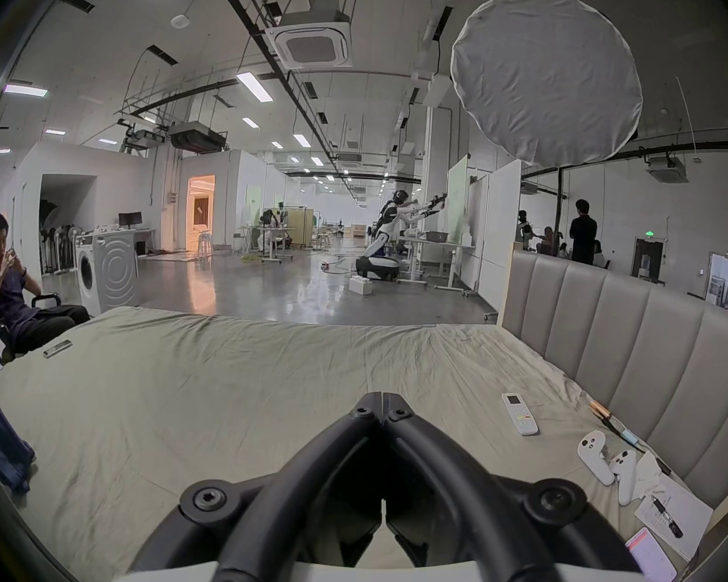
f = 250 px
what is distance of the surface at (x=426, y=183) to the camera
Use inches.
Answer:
212.6 inches.
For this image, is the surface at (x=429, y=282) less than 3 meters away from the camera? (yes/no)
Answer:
No.
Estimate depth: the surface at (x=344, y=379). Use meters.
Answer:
0.638 meters.
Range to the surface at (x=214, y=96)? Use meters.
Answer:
4.711 meters.
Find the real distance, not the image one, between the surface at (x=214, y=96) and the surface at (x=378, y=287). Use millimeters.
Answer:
6895 millimeters.
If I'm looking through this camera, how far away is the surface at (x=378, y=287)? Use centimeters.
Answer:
370.8 centimeters.
